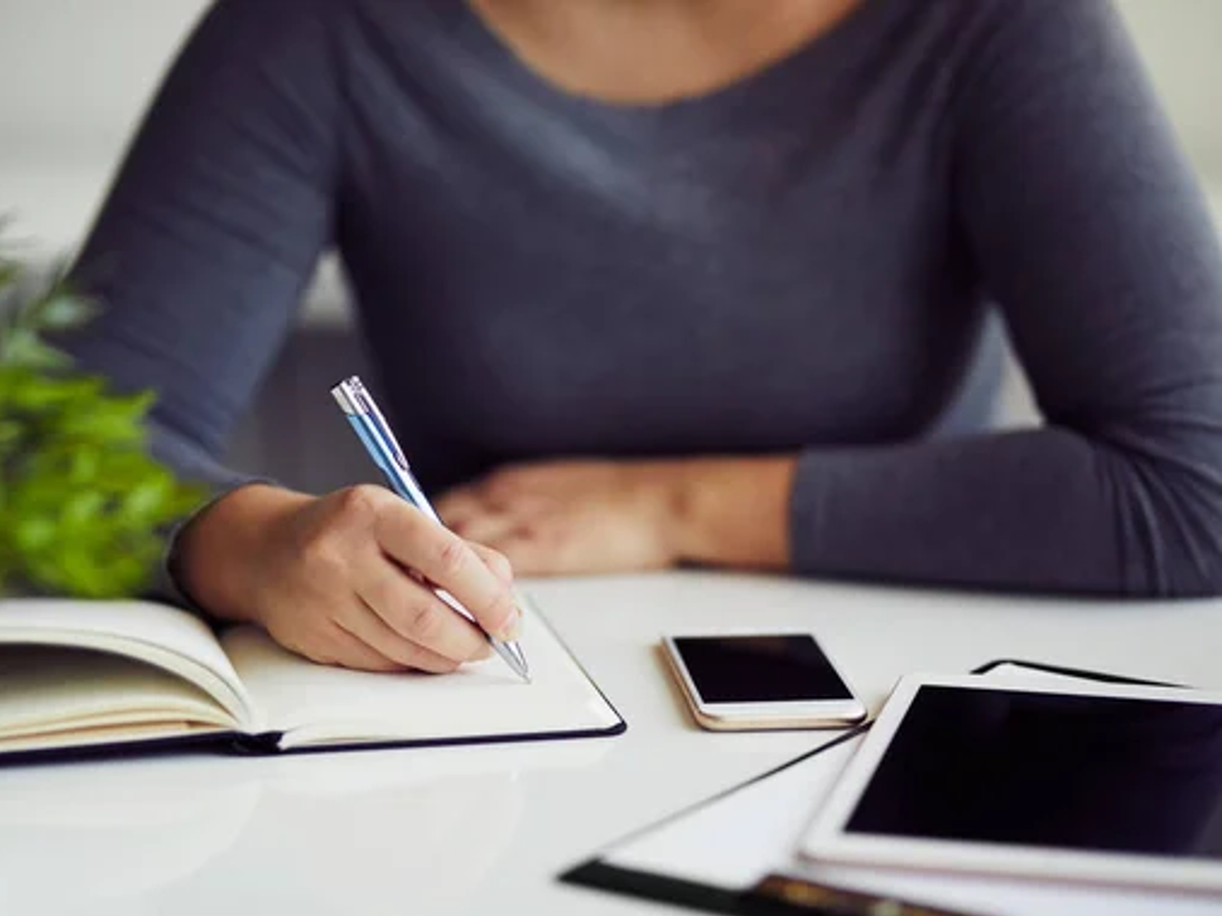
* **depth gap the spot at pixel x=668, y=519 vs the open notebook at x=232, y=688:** 0.311m
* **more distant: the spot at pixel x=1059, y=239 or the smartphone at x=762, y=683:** the spot at pixel x=1059, y=239
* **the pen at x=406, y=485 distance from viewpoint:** 0.987m
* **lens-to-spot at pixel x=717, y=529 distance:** 1.202m
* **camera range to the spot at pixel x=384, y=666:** 0.984m
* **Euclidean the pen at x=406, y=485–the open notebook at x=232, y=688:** 0.127m
